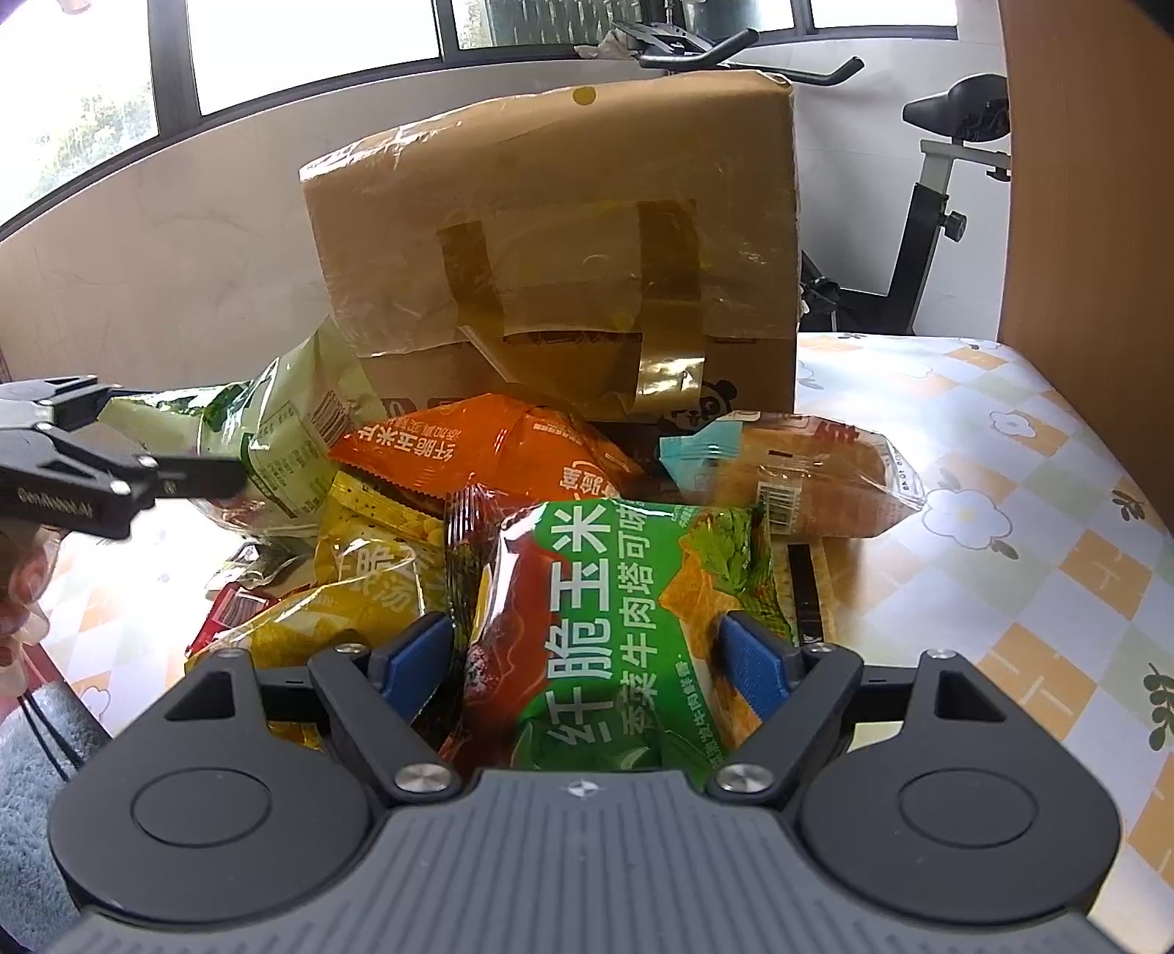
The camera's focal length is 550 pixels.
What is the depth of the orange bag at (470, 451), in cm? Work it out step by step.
Physical span: about 11.2 cm
Opposite edges: (343, 463), (607, 439)
Span in pixels = sqrt((607 - 343)^2 + (463 - 439)^2) = 265 px
Depth = focal length * physical span / span in pixels = 550 * 11.2 / 265 = 23.2 cm
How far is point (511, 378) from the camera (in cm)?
30.5
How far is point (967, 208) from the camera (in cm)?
81.4
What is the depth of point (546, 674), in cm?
10.7
